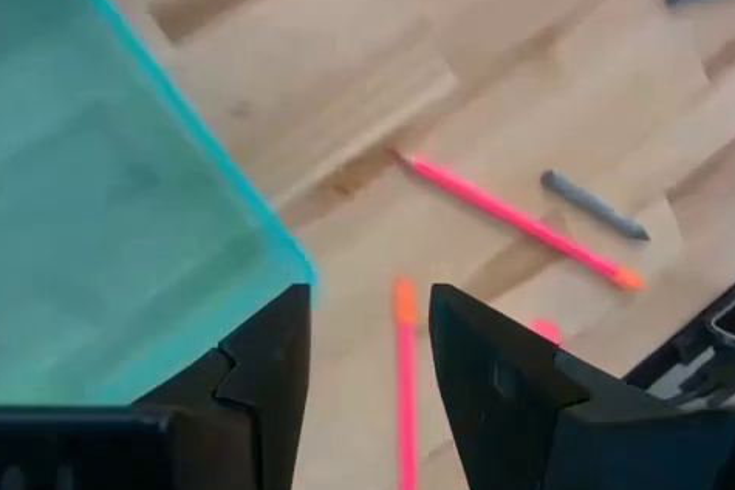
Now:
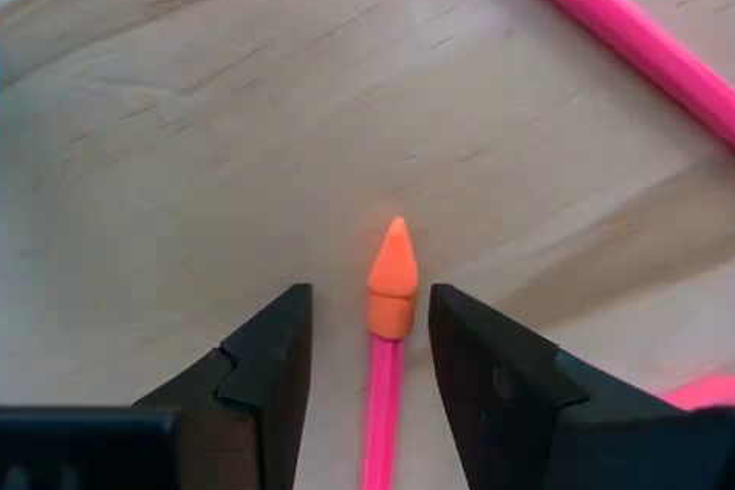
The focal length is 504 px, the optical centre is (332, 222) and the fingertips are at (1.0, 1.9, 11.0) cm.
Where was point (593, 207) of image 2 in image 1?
[480, 262]
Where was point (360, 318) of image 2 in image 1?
[391, 317]
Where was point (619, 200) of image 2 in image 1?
[489, 258]
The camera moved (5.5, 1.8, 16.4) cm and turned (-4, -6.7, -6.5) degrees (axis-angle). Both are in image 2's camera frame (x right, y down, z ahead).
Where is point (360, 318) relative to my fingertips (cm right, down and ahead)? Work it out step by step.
Same point in image 1: (391, 317)
Lens distortion: small
Corrected for the turn = (391, 317) rotated by (4, 6.7, 6.5) degrees = (441, 292)
Parallax in x = 441 - 360 = 81 px
Pixels from centre = 441 - 332 = 109 px
Depth = (focal length · move right - pixels from centre · move ahead) / parallax = (504 · 5.5 - 109 · 16.4) / 81 = (2772 - 1787.6) / 81 = 984.4 / 81 = 12.2 cm
Right of the camera = (x - centre x) · depth / focal length = (360 - 332) · 12.2 / 504 = 0.7 cm
Down from the camera = (y - centre y) · depth / focal length = (318 - 222) · 12.2 / 504 = 2.3 cm
From the fingertips = (right, down, depth) - fingertips = (0.7, 2.3, 12.2) - (1.0, 1.9, 11.0) = (-0.3, 0.4, 1.2) cm
Between the fingers? maybe
